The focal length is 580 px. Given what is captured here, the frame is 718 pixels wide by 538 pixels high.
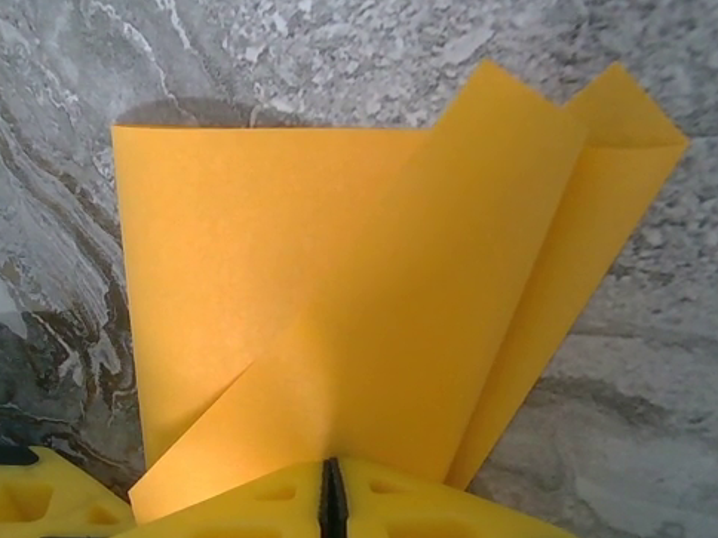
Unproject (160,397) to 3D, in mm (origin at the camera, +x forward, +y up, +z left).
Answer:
(105, -24, 37)

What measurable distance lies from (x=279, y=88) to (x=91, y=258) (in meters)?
0.053

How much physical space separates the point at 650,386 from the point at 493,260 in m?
0.023

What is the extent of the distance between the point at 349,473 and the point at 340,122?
0.161 ft

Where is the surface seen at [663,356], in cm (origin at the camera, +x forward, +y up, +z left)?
(6.8, -1.0, -3.5)

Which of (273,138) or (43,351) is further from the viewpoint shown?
(43,351)

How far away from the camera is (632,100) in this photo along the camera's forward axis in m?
0.062

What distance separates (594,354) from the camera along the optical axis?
0.233 ft

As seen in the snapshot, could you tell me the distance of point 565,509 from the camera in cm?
7.8

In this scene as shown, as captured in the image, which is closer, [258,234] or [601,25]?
[601,25]

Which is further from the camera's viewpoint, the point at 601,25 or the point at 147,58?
the point at 147,58

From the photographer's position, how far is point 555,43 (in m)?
0.064

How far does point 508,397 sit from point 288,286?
0.112 feet

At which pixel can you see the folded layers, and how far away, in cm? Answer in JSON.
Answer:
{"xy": [358, 297], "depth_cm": 8.0}

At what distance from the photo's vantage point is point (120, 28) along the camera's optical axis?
89 millimetres

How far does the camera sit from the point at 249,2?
0.078 m

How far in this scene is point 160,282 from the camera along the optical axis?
0.096 m

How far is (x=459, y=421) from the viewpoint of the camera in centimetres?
7.9
